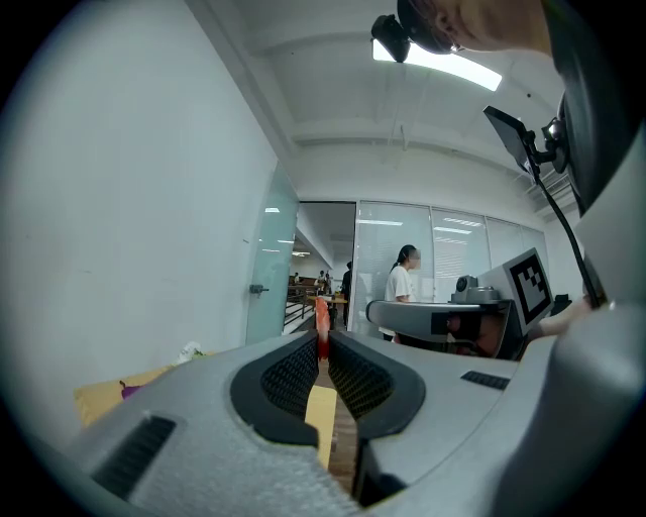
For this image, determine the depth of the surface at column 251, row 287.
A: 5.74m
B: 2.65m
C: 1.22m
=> C
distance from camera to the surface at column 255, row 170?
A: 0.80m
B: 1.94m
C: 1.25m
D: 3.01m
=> C
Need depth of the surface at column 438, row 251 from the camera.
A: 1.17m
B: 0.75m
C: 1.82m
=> C
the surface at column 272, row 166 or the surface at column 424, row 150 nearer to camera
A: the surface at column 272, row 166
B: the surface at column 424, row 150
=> A
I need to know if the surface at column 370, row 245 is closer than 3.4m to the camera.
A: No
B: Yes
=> B
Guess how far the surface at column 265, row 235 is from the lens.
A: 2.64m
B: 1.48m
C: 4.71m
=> B
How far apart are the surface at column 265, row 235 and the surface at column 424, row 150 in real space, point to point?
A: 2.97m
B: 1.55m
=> A
